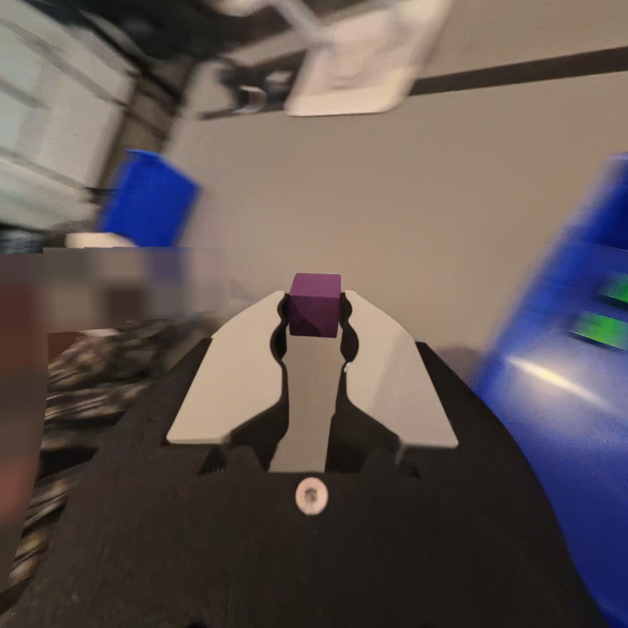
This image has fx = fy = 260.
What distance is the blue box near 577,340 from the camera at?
I'd say 22.4 cm.
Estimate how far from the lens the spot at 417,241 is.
It's roughly 31.9 cm from the lens.
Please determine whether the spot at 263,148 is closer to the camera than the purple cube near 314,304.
nope
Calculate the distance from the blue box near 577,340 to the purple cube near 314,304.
My estimate is 24.7 cm.
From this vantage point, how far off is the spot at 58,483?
I'd say 35.2 cm.
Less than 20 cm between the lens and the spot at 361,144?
nope
